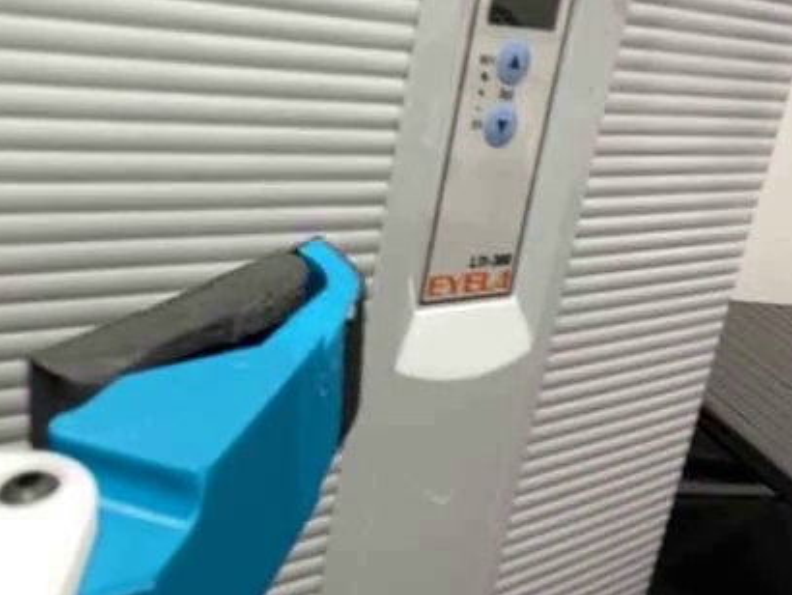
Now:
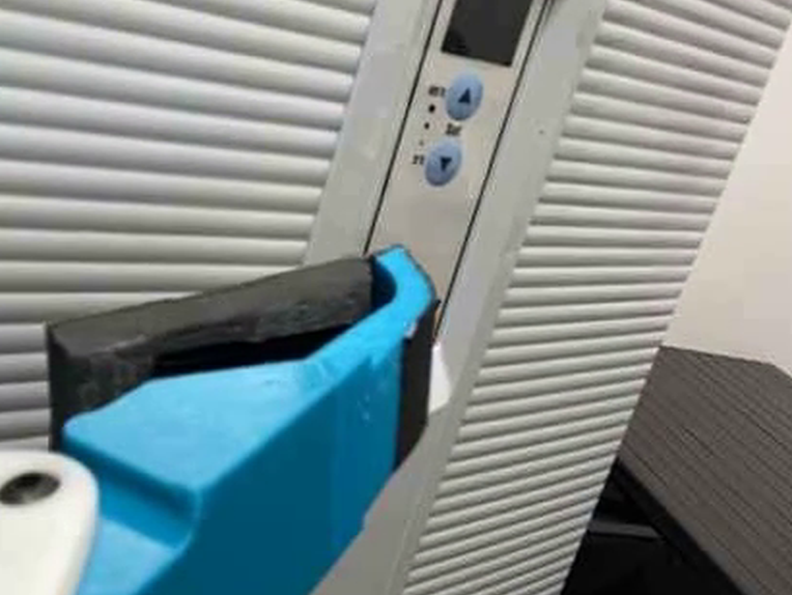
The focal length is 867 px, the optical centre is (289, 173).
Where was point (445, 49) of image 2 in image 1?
[491, 20]
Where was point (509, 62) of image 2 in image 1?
[552, 27]
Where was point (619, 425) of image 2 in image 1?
[700, 369]
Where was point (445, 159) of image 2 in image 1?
[502, 122]
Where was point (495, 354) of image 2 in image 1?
[570, 305]
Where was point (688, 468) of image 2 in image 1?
[780, 412]
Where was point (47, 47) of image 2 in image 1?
[141, 53]
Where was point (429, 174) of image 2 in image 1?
[488, 137]
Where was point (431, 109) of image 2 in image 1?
[484, 77]
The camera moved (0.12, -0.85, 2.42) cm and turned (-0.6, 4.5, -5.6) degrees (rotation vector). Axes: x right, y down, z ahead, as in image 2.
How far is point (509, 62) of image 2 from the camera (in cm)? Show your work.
Same point in image 1: (552, 27)
Lens distortion: small
Corrected for the turn = (552, 27) rotated by (0.6, -4.5, 5.6) degrees = (493, 43)
Parallax in y = 43 - 62 = -19 px
Pixels from centre = 43 - 173 = -130 px
Depth = (focal length × move down - pixels from centre × move ahead) / parallax = (867 × (-0.85) - (-130) × 2.42) / (-19) = (-736.95 - (-314.6)) / (-19) = -422.35 / (-19) = 22.2 cm
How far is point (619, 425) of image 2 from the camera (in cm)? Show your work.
Same point in image 1: (700, 369)
Lens distortion: small
Corrected for the turn = (700, 369) rotated by (0.6, -4.5, 5.6) degrees = (599, 388)
Parallax in y = 388 - 425 = -37 px
Pixels from centre = 388 - 173 = 215 px
Depth = (focal length × move down - pixels from centre × move ahead) / parallax = (867 × (-0.85) - 215 × 2.42) / (-37) = (-736.95 - 520.3) / (-37) = -1257.25 / (-37) = 34.0 cm
